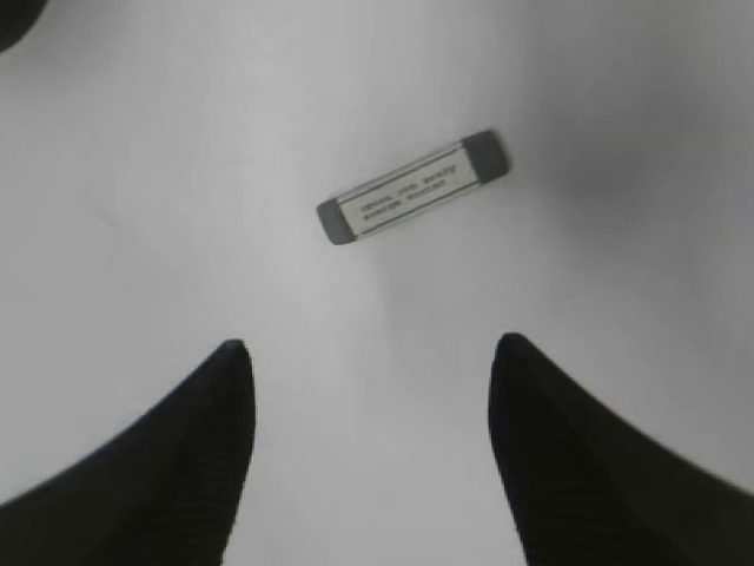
my fingertips and the eraser: how far apart? Roughly is fine.
~77 millimetres.
